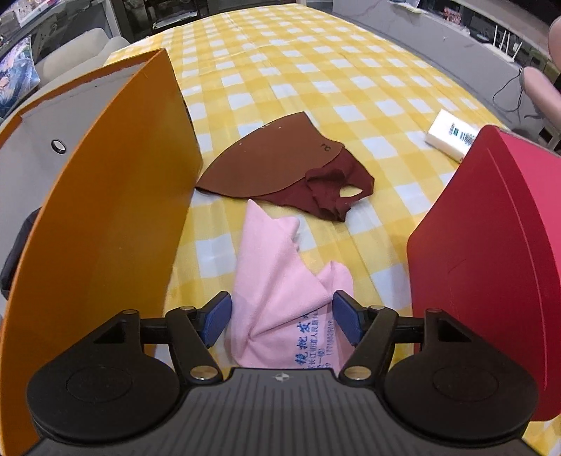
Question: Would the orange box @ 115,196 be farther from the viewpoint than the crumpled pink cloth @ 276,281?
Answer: no

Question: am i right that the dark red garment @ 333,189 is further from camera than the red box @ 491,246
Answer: yes

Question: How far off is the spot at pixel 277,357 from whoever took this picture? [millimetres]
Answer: 145 mm

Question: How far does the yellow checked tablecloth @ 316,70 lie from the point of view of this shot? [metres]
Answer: 0.315 m

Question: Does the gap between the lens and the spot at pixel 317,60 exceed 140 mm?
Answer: yes

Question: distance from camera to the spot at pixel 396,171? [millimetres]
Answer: 216 mm

